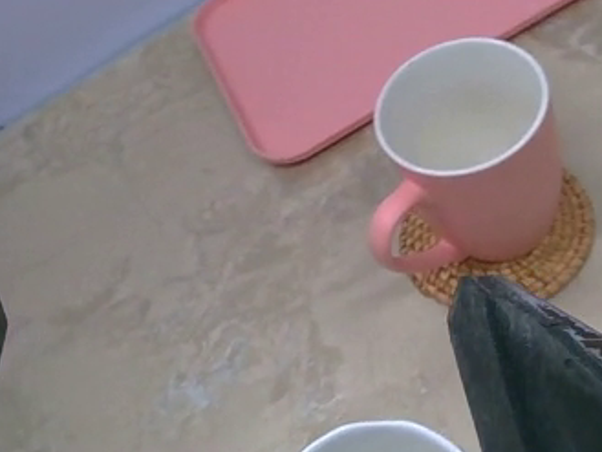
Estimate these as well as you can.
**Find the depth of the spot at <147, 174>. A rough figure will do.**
~59 cm

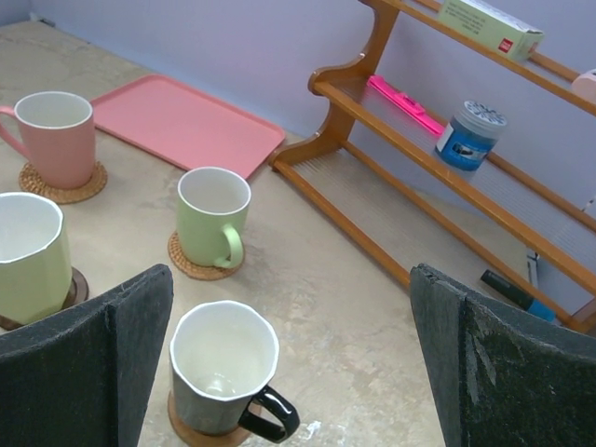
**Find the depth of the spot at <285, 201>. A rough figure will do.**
~64 cm

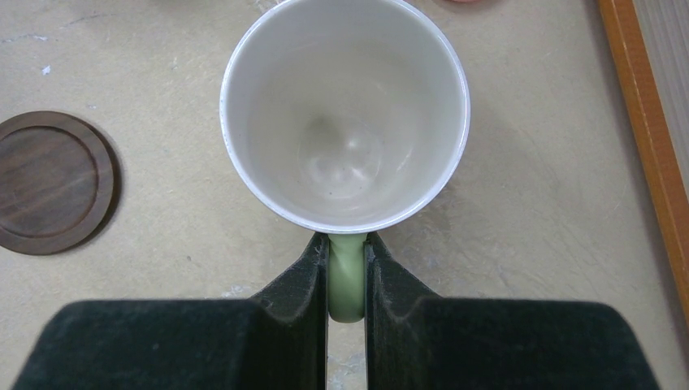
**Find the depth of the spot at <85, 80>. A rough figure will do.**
~23 cm

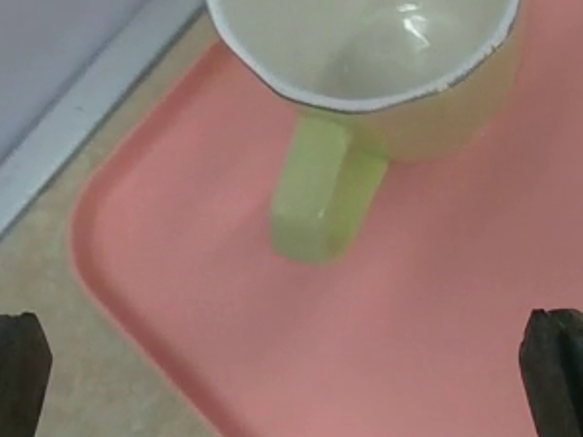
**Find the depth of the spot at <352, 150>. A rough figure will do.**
~21 cm

